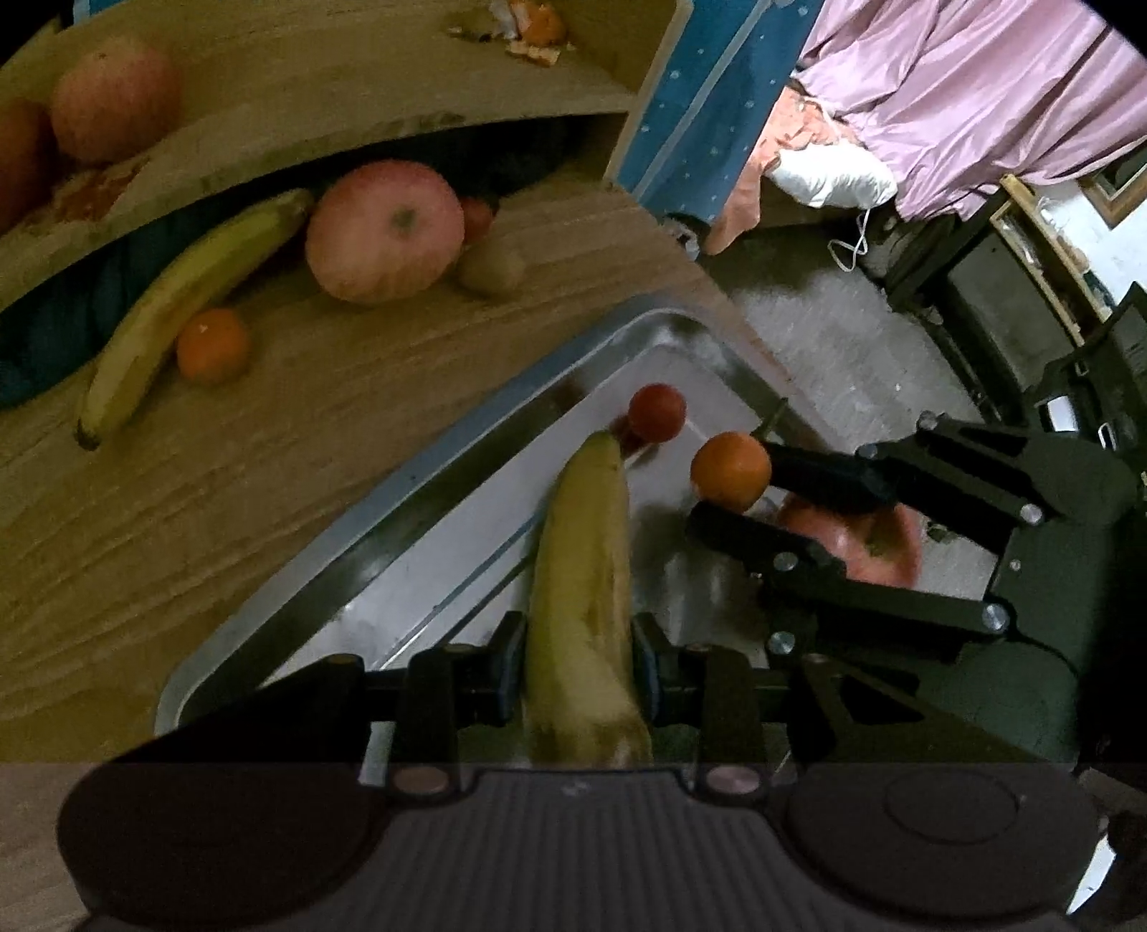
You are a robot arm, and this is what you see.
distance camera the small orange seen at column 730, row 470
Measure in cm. 17.3 cm
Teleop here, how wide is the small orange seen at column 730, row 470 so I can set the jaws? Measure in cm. 2.6 cm
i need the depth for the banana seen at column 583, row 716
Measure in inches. 4.3 in
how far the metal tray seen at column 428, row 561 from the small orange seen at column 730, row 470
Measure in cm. 10.8 cm
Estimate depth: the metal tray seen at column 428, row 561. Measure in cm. 17.9 cm
